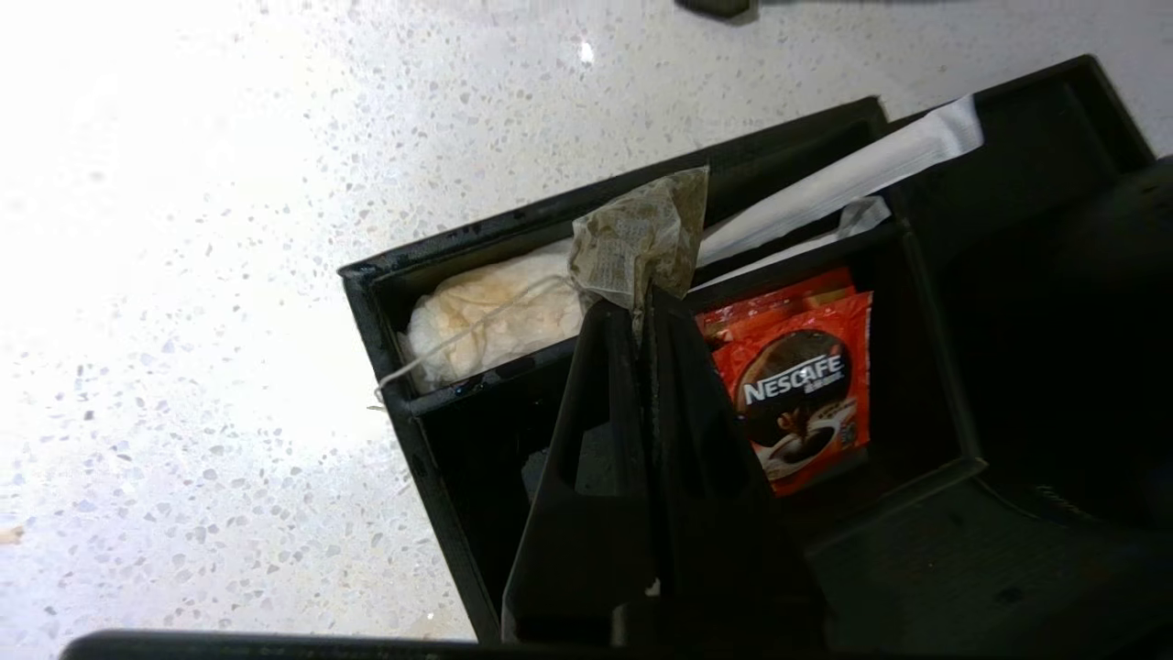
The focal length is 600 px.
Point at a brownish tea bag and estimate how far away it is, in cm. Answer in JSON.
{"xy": [641, 238], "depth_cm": 13.6}
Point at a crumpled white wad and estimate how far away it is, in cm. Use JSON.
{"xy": [482, 305], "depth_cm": 15.1}
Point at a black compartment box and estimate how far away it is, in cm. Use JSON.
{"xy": [431, 441], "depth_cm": 14.6}
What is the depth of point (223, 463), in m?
0.210
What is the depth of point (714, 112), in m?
0.272
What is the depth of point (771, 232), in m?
0.187
